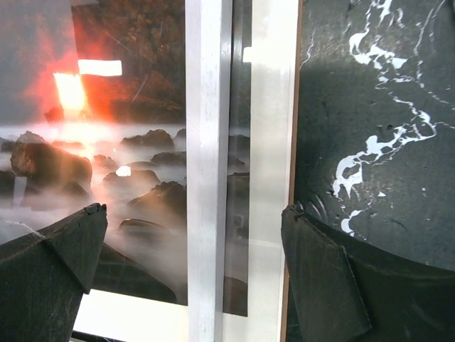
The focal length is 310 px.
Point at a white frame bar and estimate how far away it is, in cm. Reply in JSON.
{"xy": [208, 19], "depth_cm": 17.5}
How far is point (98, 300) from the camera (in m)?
0.27
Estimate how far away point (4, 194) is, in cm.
26.5
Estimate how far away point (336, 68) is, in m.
0.17
